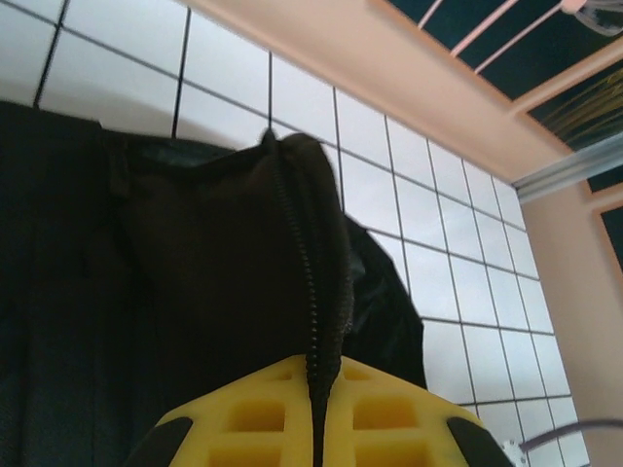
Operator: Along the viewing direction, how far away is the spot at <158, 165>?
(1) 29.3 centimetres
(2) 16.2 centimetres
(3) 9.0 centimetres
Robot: 1
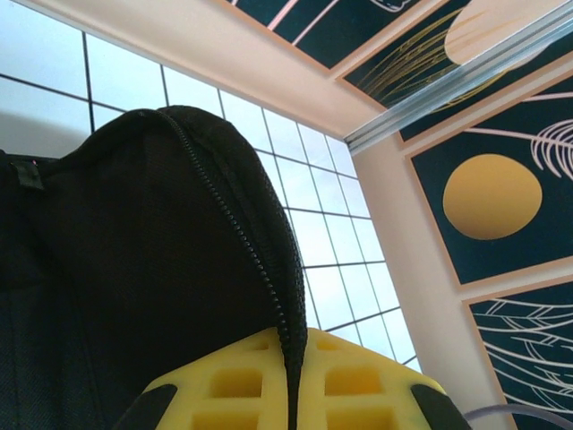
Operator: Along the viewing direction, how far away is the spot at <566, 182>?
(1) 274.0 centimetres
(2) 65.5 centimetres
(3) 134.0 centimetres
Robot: 2
